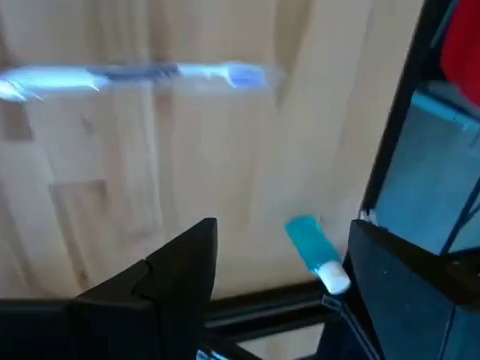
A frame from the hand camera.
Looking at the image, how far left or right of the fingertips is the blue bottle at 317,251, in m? 0.051 metres to the right
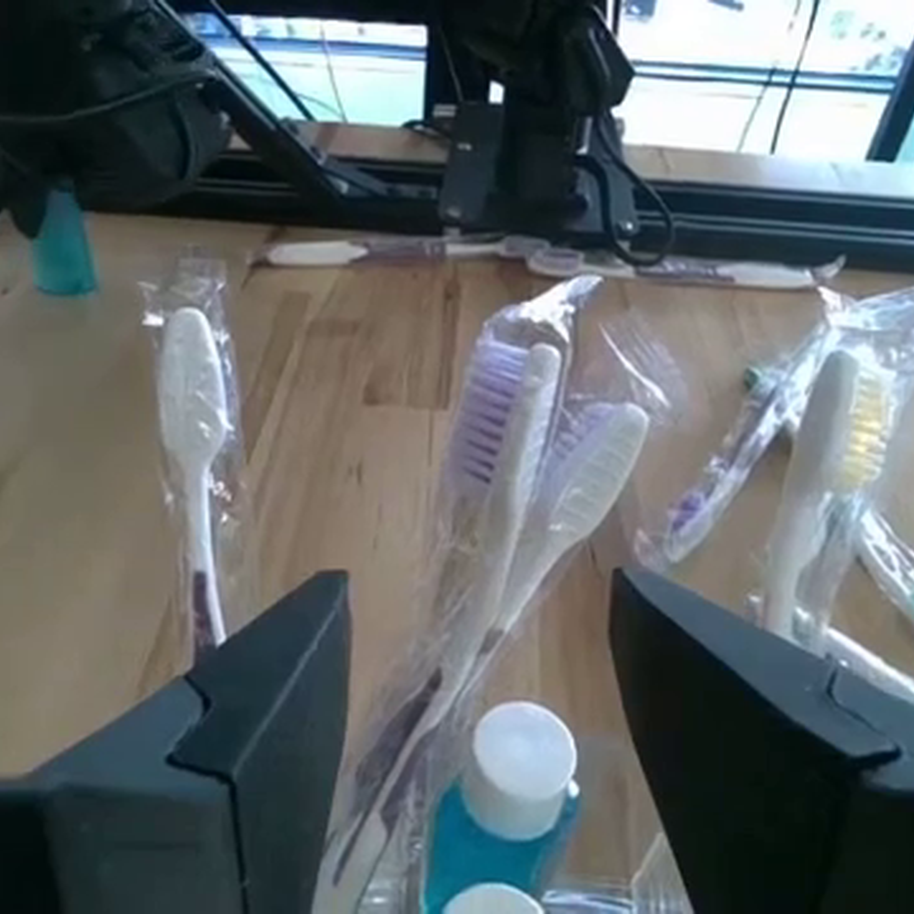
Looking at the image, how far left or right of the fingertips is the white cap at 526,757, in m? 0.013 metres to the right
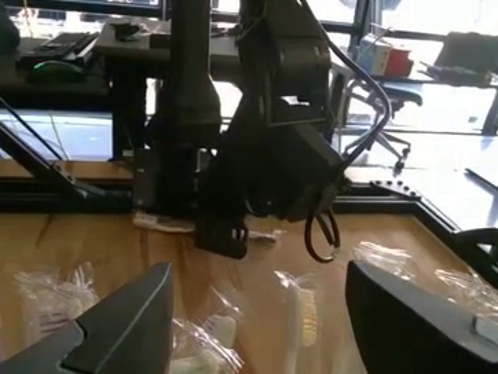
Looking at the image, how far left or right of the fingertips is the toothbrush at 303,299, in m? 0.029 metres to the right
